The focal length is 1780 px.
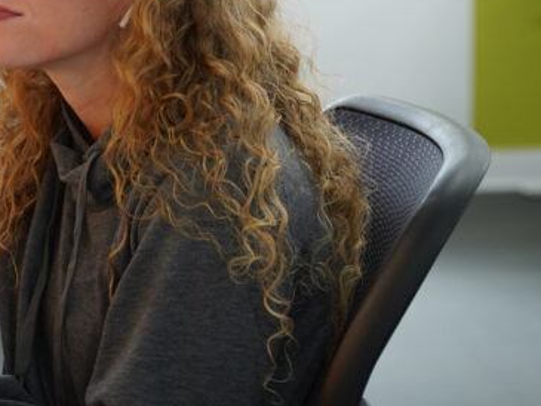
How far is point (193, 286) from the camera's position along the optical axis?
52.4 inches

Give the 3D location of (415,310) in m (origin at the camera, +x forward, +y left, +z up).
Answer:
(4.11, -0.33, -0.25)

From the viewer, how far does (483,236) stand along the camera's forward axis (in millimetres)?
4833

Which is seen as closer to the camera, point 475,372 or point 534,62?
point 475,372

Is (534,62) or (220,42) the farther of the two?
(534,62)

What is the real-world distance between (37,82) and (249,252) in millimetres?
365

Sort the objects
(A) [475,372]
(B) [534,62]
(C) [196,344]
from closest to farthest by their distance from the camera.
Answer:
(C) [196,344] → (A) [475,372] → (B) [534,62]

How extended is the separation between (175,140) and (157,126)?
0.08ft

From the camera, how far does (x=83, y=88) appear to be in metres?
1.53

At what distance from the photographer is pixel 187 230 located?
135 centimetres

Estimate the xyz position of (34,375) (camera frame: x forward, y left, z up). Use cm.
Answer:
(149, 20, -14)

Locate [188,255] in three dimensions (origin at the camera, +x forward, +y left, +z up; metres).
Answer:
(1.34, 0.06, -0.04)

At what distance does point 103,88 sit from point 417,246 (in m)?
0.34

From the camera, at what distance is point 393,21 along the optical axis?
5339mm

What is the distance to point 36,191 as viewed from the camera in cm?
157

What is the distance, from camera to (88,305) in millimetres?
1440

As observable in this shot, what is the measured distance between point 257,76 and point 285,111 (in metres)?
0.04

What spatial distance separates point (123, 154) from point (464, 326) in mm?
2636

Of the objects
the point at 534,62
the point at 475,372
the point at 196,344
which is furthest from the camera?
the point at 534,62

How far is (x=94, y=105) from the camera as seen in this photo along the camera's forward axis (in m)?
1.53

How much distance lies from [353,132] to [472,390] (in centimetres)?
204

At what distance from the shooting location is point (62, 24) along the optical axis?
1502mm

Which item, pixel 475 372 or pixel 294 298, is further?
pixel 475 372
